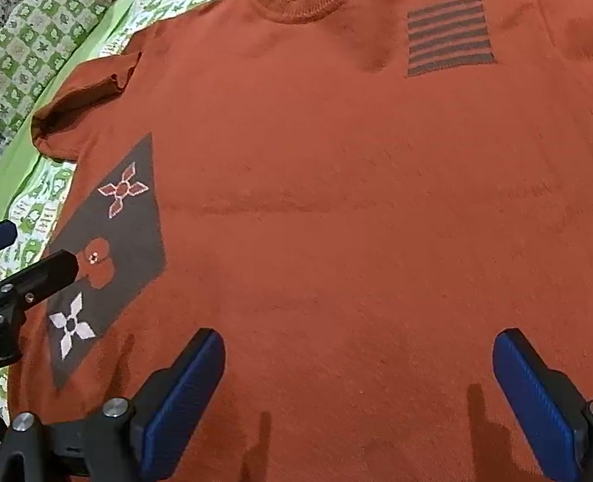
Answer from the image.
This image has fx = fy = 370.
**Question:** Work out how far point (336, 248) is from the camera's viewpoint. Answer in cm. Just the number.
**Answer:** 20.4

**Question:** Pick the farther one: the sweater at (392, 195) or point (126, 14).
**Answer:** point (126, 14)

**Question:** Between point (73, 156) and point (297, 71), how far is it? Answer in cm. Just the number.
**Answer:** 30.2

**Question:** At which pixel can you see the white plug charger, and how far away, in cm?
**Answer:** not in this picture

